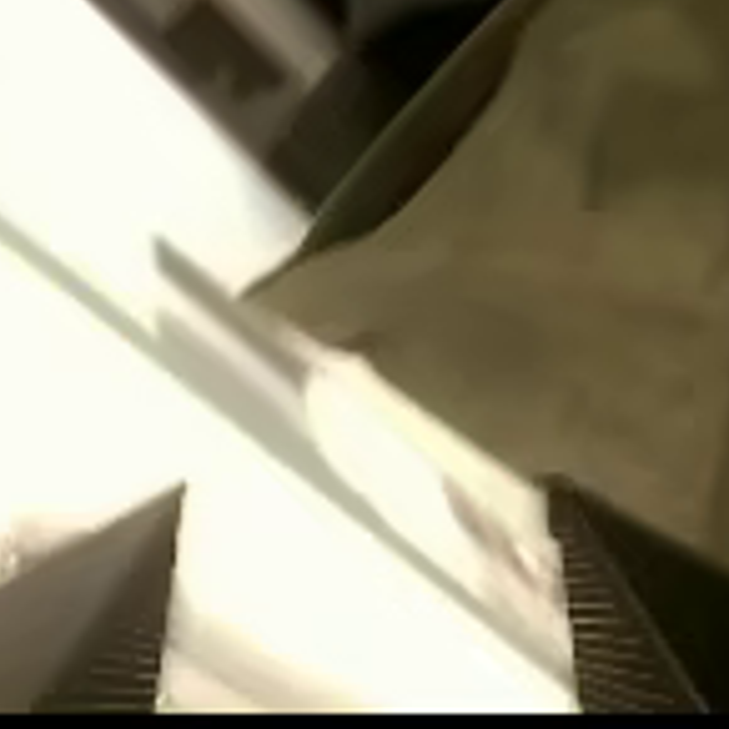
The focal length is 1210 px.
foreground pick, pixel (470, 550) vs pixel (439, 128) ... Pixel (439, 128).
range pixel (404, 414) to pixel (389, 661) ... 9 cm.
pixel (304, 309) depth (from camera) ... 27 cm.
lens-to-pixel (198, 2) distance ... 27 cm.
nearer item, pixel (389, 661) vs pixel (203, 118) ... Pixel (203, 118).
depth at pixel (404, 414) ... 34 cm.
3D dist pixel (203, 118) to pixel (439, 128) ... 6 cm.
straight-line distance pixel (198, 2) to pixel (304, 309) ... 7 cm.
